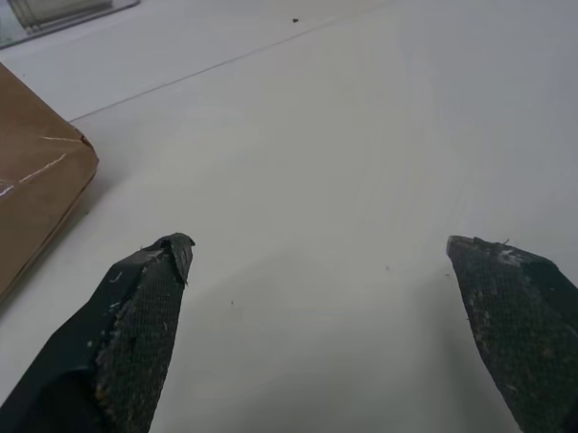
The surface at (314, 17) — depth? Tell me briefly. Roughly 30.0 centimetres.
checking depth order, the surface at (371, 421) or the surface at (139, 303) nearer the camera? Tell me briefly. The surface at (139, 303).
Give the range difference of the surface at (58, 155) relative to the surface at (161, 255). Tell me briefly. About 7.3 centimetres further away.
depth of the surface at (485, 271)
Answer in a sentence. It's roughly 8.3 centimetres from the lens.
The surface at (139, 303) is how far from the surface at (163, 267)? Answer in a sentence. That's roughly 1.5 centimetres.
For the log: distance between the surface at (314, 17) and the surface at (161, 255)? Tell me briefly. 27.6 centimetres
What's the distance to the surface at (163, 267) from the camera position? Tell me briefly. Close to 8.5 centimetres.
